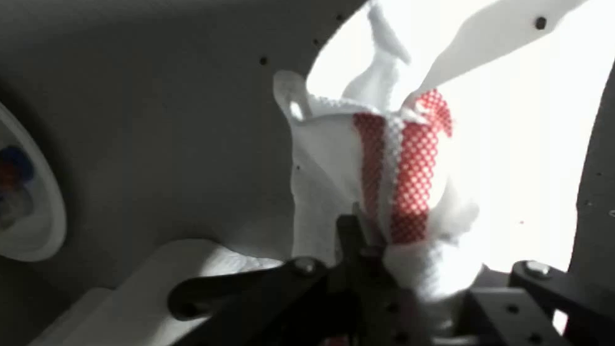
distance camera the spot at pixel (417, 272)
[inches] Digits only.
4.5
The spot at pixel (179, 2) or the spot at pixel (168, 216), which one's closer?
spot at pixel (179, 2)
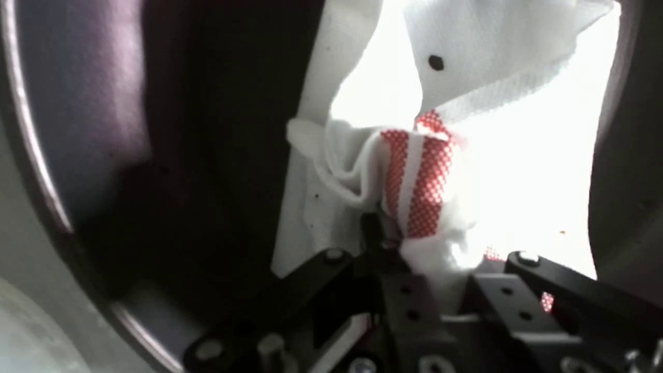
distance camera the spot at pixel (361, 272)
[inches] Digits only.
4.8
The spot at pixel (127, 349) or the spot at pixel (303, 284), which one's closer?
spot at pixel (303, 284)
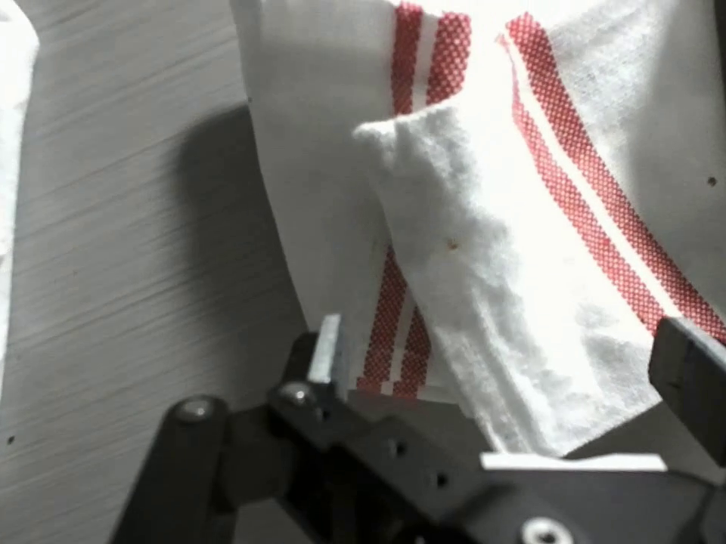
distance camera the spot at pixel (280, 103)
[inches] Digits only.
7.5
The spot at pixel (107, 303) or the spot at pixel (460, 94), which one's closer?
spot at pixel (460, 94)
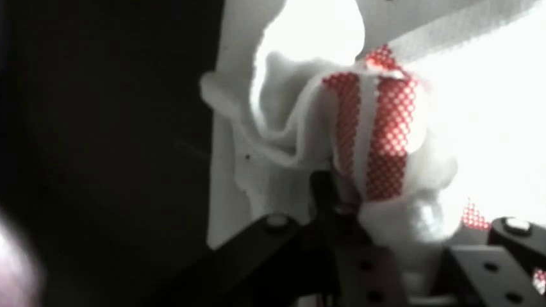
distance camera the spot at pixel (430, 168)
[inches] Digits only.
4.8
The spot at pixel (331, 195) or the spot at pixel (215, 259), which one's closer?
spot at pixel (215, 259)
